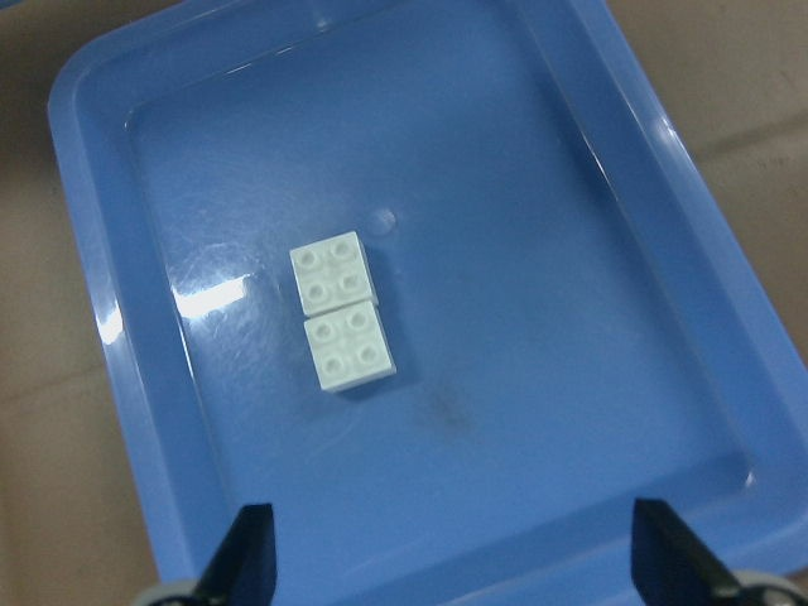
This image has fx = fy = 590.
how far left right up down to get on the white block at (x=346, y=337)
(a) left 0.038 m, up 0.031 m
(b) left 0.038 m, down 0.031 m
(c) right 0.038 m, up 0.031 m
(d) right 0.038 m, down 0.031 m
(a)
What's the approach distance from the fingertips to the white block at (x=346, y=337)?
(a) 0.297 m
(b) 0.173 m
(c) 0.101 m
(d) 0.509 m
(c)
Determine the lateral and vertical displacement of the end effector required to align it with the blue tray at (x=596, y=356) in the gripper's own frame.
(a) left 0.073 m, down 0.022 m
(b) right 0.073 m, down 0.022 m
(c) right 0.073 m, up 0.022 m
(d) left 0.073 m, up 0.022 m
(c)
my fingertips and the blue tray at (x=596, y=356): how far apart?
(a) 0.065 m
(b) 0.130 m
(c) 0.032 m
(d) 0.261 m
(b)
